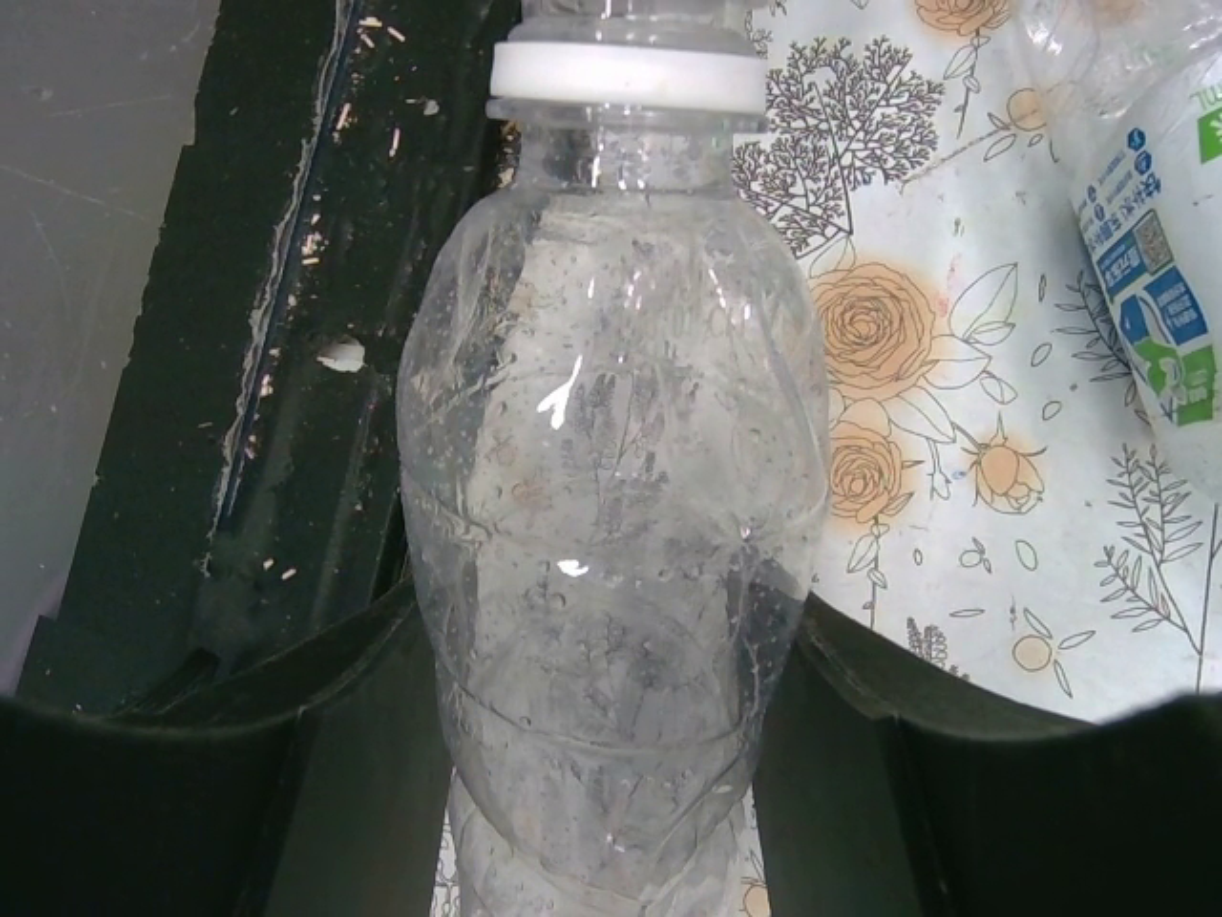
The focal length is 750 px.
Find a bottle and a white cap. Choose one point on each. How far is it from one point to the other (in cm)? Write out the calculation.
Bottle: at (613, 381), depth ~ 7.7 cm
White cap: at (531, 71), depth ~ 7.6 cm
Gap across the image ~ 3.3 cm
Depth gap = 7.7 - 7.6 = 0.1 cm
Distance = sqrt(gap across the image**2 + depth gap**2) = sqrt(3.3**2 + 0.1**2) = 3.3 cm
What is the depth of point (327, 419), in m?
0.253
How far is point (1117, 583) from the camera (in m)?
0.192
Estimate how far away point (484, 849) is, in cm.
10.5
